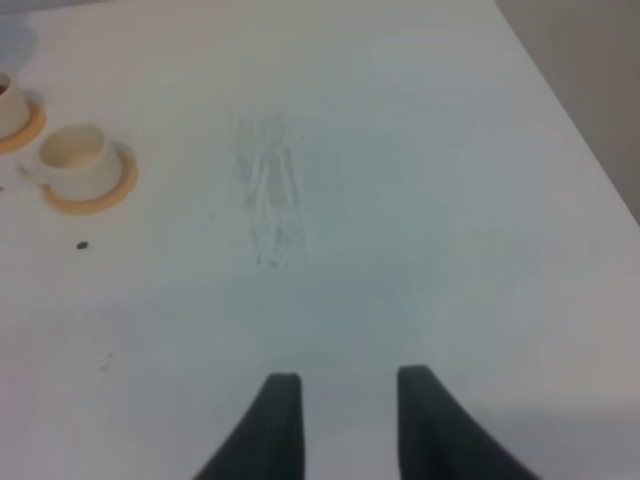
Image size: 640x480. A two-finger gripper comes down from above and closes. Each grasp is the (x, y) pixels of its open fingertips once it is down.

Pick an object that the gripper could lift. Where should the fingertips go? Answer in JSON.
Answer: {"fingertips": [[32, 192], [136, 173]]}

